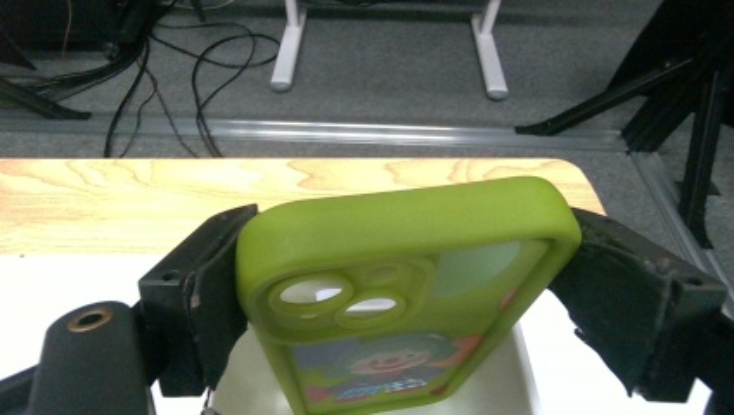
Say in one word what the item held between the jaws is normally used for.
Protection
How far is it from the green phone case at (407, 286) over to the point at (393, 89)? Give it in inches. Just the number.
51.9
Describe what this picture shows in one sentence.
A black robotic gripper holds a green phone case with a cartoon character on it above a table with a wood-grain edge, with cables and metal stand legs on the grey floor behind.
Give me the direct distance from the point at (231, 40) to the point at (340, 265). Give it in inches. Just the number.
62.6
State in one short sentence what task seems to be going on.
The gripper seems to be picking up or placing a phone case.
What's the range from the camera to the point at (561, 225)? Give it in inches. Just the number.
2.9
